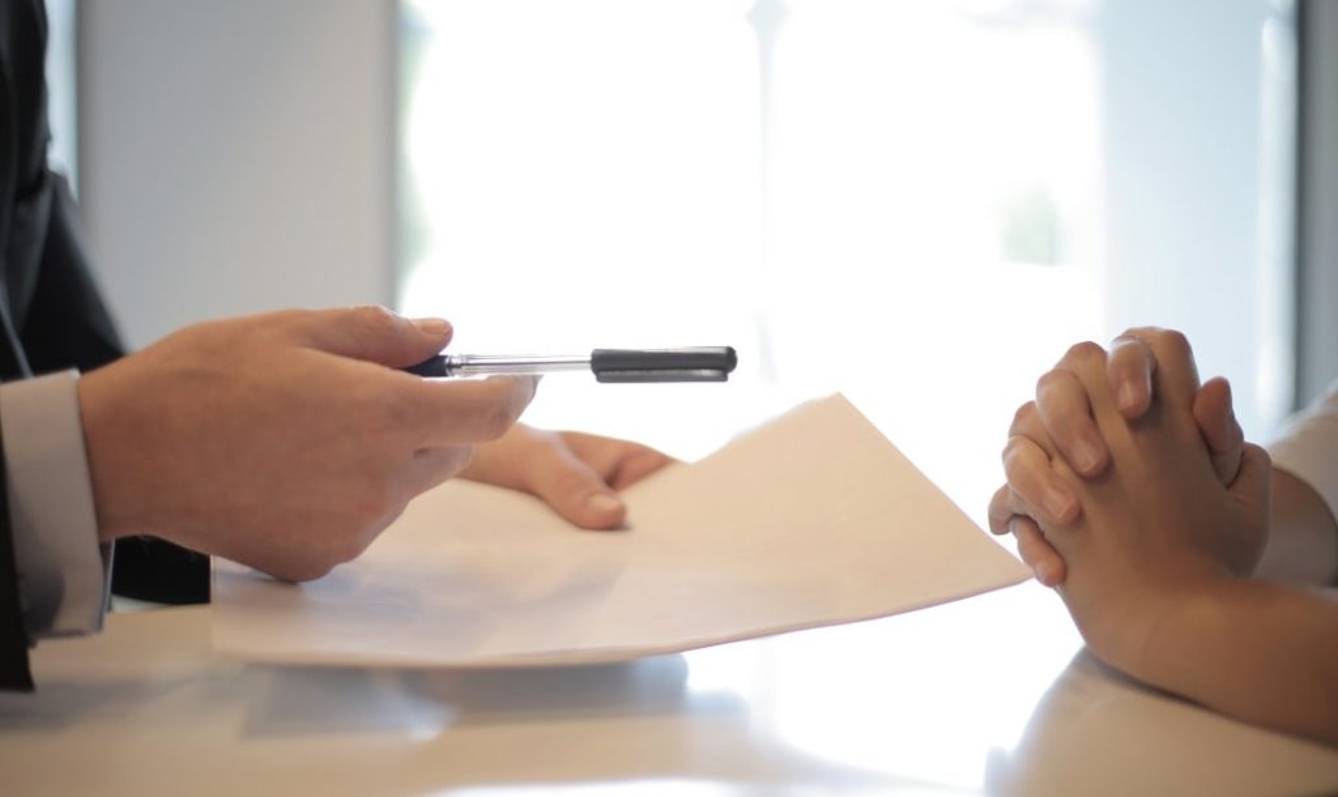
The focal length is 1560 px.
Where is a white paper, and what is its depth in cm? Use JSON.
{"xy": [642, 576], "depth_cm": 54.9}
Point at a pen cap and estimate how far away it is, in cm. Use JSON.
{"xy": [664, 363], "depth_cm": 54.8}
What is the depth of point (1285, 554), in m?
0.633
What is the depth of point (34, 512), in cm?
48.5
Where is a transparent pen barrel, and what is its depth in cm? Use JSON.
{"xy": [514, 363], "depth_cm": 55.0}
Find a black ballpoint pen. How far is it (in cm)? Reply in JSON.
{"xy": [595, 362], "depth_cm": 54.0}
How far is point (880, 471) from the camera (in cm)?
59.2
